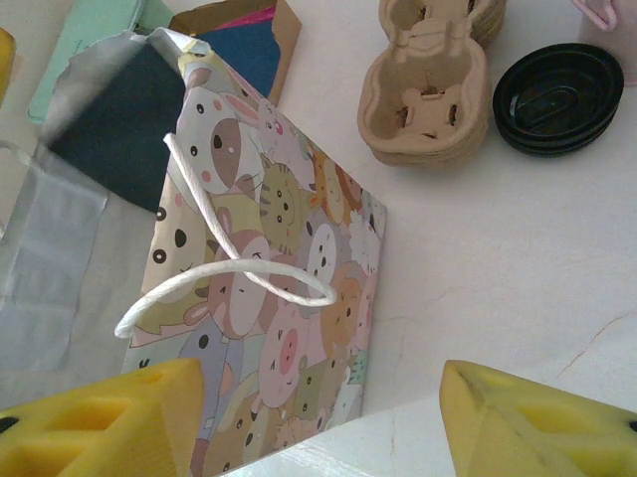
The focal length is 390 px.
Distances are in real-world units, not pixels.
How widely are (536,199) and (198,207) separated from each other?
0.974 feet

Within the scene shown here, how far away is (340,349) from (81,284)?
0.187 meters

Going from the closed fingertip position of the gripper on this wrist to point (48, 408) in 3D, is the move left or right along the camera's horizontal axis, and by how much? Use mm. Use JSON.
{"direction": "left", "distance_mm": 48}

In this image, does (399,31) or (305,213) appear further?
(399,31)

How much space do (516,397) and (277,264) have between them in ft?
0.254

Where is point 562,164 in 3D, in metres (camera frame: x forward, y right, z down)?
(0.335, 0.213, -0.064)

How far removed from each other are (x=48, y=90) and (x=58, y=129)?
54.8 cm

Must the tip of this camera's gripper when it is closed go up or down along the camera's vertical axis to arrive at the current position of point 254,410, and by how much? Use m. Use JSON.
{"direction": "down", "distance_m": 0.058}

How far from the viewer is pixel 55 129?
0.759 feet

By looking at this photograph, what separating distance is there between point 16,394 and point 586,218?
1.349ft

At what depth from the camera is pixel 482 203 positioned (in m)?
0.359

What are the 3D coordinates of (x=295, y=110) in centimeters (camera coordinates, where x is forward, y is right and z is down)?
(49.7, -2.7, -16.3)

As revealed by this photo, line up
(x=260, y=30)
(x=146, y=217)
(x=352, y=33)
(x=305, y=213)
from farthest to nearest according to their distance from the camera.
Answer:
(x=260, y=30), (x=352, y=33), (x=146, y=217), (x=305, y=213)

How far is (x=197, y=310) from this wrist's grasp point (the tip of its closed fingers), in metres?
0.089

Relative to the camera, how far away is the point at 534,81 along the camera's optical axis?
0.337m

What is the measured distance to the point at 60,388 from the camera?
0.231 m

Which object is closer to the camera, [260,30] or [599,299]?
[599,299]

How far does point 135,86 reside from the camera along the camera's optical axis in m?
0.232

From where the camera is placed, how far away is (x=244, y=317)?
19.4cm

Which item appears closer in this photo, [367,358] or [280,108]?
[367,358]

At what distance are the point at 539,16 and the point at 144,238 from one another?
415 mm

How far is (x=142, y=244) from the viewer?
0.940ft

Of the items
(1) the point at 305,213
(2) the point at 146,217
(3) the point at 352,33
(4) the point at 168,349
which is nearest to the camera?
(4) the point at 168,349

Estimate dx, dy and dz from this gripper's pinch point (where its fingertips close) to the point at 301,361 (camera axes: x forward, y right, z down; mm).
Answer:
(155, -11, 45)

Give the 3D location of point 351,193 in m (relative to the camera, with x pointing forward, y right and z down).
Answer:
(0.324, 0.029, -0.037)

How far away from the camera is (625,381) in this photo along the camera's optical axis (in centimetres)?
27.9

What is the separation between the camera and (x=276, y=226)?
21.6 cm
